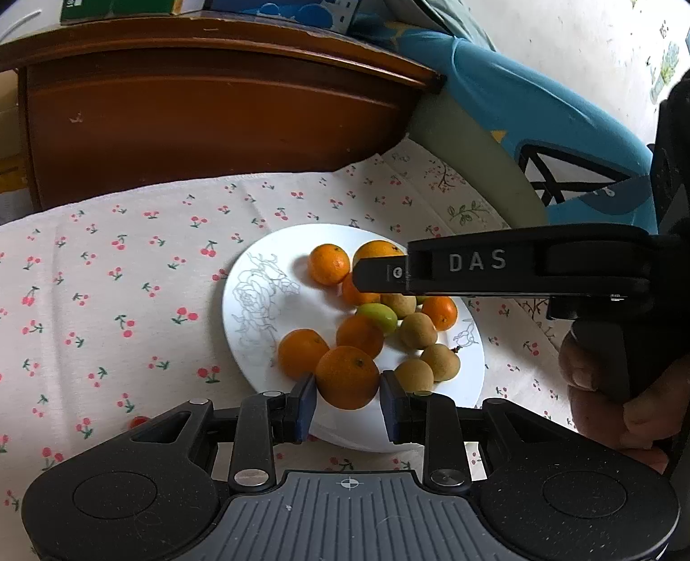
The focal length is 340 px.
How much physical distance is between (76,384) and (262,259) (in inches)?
6.38

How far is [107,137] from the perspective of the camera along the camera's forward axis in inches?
9.94

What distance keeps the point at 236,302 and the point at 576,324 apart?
0.635 ft

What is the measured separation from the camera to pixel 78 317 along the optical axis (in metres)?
0.17

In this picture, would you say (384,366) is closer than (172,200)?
Yes

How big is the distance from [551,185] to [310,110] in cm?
25.8

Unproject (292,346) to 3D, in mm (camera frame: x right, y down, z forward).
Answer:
(-30, 37, 187)

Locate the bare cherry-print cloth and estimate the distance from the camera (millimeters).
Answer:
(102, 312), 183 millimeters

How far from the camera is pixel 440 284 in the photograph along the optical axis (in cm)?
11.4

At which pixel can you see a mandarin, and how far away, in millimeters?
(347,377), 135 millimeters

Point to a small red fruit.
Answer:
(137,422)

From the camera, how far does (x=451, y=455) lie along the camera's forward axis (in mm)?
66

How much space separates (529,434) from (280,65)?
1.142 ft

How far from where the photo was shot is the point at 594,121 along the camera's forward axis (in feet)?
0.69

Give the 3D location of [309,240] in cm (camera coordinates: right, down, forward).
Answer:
(-3.1, -3.5, 28.7)

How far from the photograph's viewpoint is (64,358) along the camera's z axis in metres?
0.15

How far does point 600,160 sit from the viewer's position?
0.691 feet

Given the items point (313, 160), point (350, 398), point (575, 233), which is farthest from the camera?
point (313, 160)

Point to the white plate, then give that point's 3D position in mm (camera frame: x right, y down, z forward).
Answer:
(259, 312), at (-57, 21, 219)

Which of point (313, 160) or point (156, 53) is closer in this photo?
point (156, 53)

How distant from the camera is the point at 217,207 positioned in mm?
291
